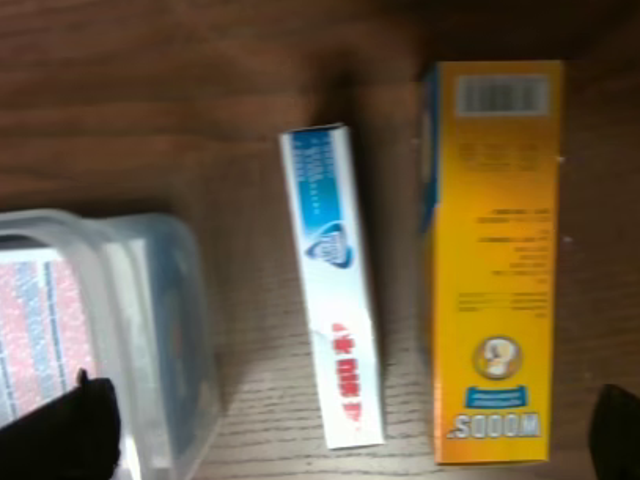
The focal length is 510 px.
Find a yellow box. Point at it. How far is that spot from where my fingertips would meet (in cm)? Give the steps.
Where the fingertips would meet: pixel (352, 424), depth ≈ 9.5 cm
Yellow box: pixel (492, 99), depth ≈ 16.4 cm
Forward = object depth - fingertip depth = 16.4 - 9.5 = 6.9 cm
Right of the fingertips ≈ 4.5 cm
Down from the fingertips ≈ -7.9 cm
Distance = √(forward² + right² + down²) = √(6.9² + 4.5² + (-7.9)²) = 11.4 cm
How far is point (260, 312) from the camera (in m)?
0.240
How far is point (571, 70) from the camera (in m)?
0.214
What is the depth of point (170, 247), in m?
0.218
